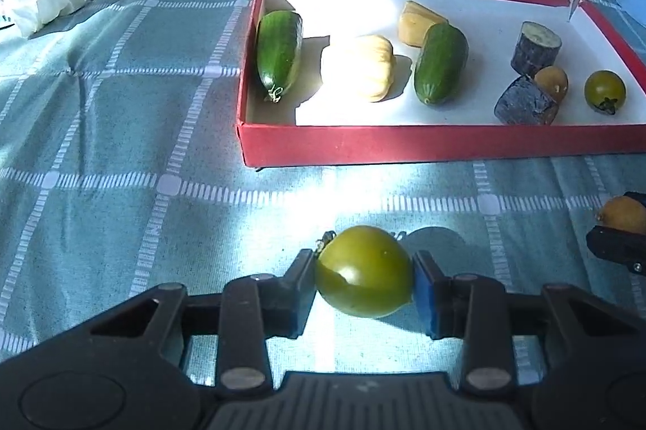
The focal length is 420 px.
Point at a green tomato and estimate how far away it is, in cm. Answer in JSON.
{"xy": [362, 272], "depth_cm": 13.4}
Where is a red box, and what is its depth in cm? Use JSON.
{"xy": [481, 8], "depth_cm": 36.9}
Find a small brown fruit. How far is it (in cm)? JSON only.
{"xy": [625, 214], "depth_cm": 18.9}
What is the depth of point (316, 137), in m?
0.216
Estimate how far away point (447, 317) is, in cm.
10.0
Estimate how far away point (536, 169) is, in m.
0.255
